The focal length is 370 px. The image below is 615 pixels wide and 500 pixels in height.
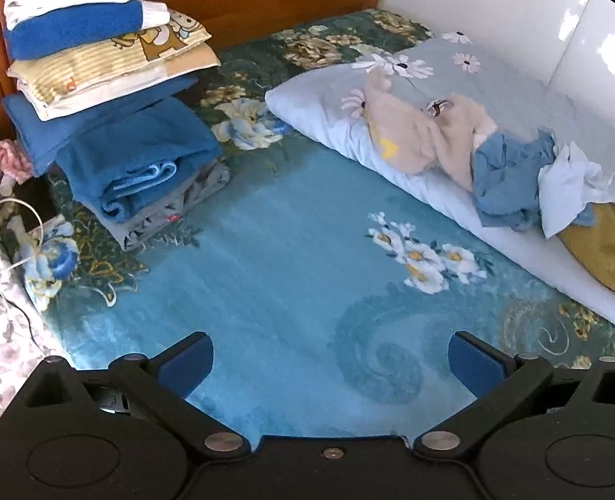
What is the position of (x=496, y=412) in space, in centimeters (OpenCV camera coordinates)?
(3.9, 3.5, 6.6)

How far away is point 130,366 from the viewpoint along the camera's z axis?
8.9cm

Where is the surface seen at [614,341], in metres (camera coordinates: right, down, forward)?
(0.627, 0.193, 0.559)

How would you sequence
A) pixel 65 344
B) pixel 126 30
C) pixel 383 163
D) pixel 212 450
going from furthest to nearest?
pixel 383 163
pixel 126 30
pixel 65 344
pixel 212 450

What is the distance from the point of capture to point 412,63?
107.1 cm

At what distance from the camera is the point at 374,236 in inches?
25.65

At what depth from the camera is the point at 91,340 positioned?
0.459 metres

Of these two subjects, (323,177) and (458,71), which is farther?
(458,71)

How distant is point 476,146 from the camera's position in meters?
0.668

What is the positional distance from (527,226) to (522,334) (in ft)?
0.708

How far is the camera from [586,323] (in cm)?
58.1

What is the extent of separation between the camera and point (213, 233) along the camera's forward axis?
0.608 metres

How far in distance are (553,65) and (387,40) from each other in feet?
2.879

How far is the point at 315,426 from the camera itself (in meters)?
0.435

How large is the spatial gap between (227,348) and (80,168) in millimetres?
341

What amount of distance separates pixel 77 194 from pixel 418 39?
138.5 centimetres

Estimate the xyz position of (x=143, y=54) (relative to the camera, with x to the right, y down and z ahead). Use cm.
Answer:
(-31.5, -36.4, 58.7)

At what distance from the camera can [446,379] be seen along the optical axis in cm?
49.4

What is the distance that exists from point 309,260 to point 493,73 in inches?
43.87

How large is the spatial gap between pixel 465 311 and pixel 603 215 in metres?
0.423

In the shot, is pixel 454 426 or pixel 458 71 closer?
pixel 454 426

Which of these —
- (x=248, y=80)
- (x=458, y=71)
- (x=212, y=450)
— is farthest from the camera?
(x=458, y=71)

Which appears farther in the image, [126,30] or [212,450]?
[126,30]
